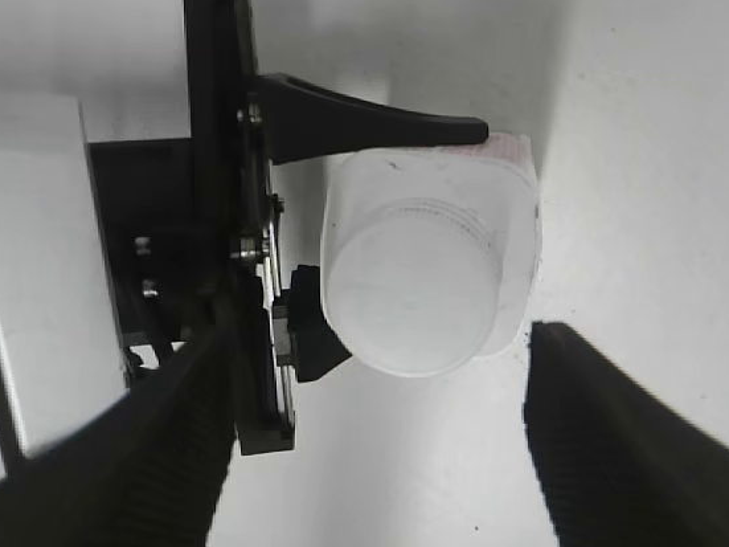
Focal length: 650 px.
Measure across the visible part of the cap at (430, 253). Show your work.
True span ~ 5.8 cm
Edges: (426, 149), (435, 375)
Span in the image = sqrt((435 - 426)**2 + (375 - 149)**2) = 226 px
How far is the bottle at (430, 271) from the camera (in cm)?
16.5
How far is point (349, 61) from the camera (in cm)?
25.9
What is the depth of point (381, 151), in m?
0.168
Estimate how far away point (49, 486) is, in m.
0.071
